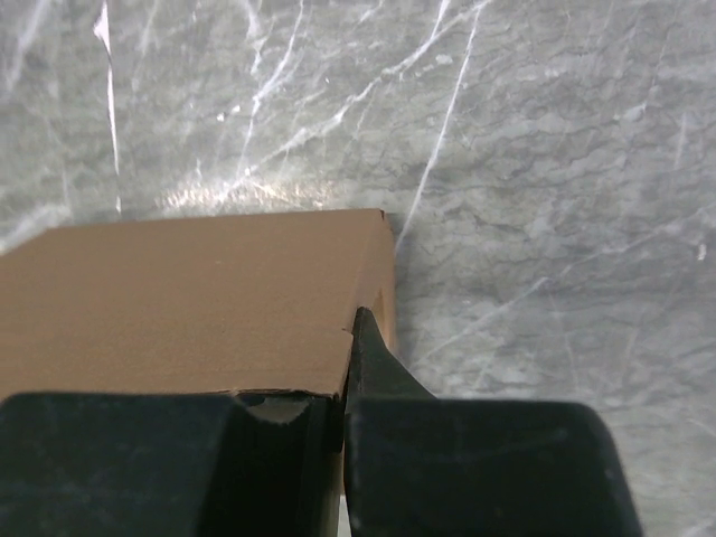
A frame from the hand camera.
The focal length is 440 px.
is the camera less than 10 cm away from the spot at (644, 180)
No.

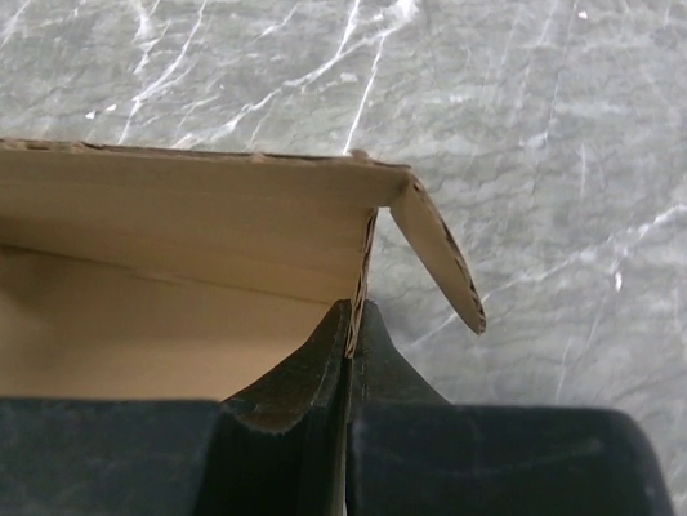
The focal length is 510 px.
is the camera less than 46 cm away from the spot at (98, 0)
Yes.

